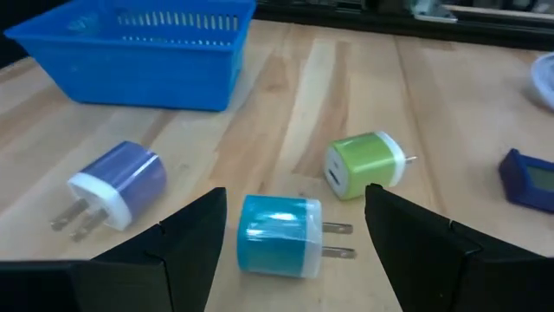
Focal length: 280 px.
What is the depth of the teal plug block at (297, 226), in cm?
11.5
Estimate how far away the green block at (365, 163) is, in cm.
15.5
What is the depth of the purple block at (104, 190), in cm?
13.2
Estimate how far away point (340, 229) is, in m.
0.15
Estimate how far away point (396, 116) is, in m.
0.23
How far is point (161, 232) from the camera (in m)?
0.07
